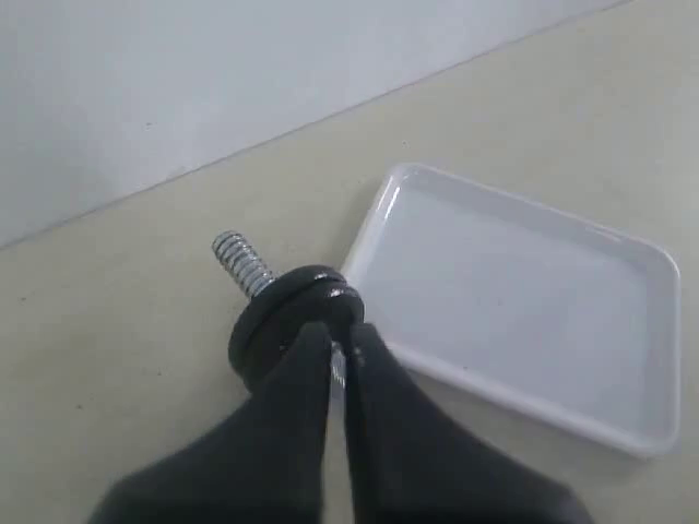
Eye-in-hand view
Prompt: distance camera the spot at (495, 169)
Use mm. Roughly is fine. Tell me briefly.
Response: It's roughly 504 millimetres from the lens.

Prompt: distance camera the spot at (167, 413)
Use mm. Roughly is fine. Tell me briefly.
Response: It's roughly 347 millimetres from the lens.

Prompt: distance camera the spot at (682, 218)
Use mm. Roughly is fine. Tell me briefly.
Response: It's roughly 487 millimetres from the lens.

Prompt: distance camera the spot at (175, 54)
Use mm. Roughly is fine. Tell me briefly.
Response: It's roughly 368 millimetres from the lens.

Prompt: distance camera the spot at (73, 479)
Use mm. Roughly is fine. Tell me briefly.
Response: It's roughly 322 millimetres from the lens.

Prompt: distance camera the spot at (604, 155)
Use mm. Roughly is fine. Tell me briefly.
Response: It's roughly 526 millimetres from the lens.

